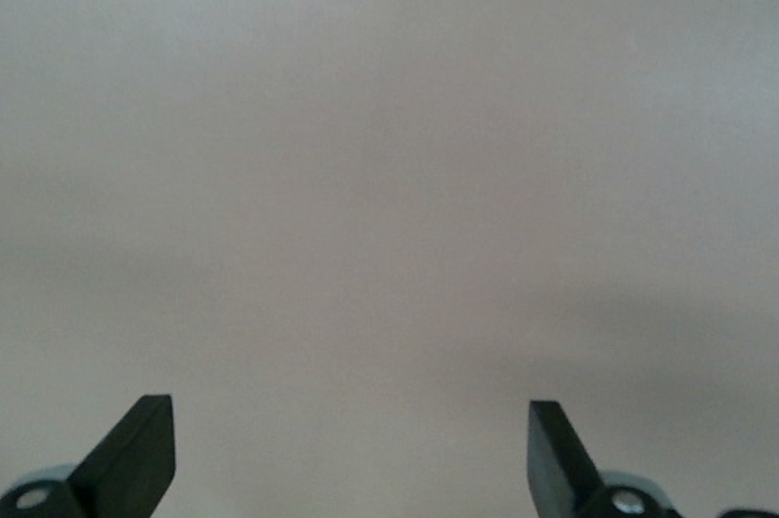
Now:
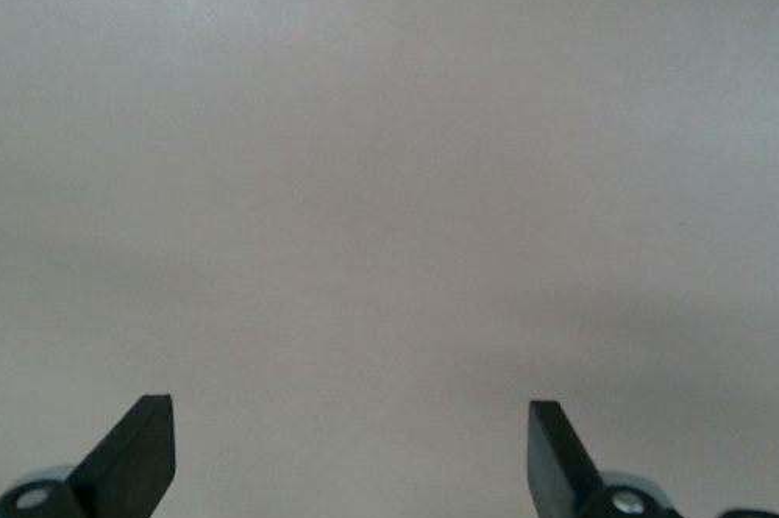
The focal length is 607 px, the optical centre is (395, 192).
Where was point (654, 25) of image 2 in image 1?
out of view
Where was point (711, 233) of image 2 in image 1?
[726, 202]
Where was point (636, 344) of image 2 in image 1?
[648, 317]
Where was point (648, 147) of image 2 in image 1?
[662, 113]
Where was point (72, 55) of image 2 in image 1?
[63, 21]
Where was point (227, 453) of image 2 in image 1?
[227, 432]
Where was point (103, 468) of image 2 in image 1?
on the gripper
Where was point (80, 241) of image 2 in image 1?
[73, 214]
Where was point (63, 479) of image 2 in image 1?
on the gripper
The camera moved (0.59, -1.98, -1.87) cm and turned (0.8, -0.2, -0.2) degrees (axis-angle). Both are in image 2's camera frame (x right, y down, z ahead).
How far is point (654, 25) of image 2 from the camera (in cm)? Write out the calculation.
Match in image 1: out of view, so can't triangulate
Estimated depth: about 52.1 cm
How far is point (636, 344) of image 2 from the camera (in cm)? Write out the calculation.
Match in image 1: (648, 317)
Lens distortion: small
With the camera's turn undone = (648, 317) rotated by (-0.8, 0.2, 0.2) degrees = (651, 327)
Shift in y = 327 - 344 = -17 px
Pixels from centre = 327 - 192 = 135 px
Depth = (focal length * move down - pixels from centre * move ahead) / shift = (607 * (-1.98) - 135 * (-1.87)) / (-17) = (-1201.86 - (-252.45)) / (-17) = -949.41 / (-17) = 55.8 cm
